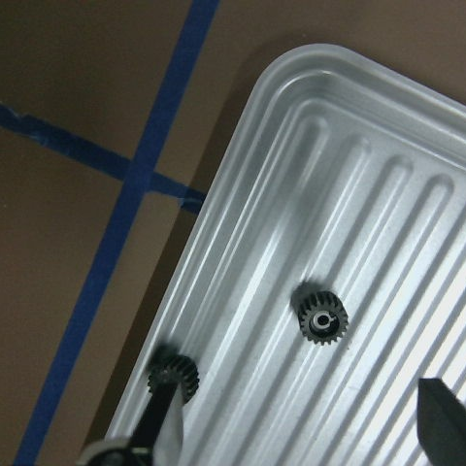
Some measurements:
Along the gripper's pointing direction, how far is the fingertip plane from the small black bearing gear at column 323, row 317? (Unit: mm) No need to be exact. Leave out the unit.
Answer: 40
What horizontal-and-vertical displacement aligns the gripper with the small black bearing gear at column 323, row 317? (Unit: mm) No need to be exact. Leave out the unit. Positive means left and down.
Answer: (-14, -18)
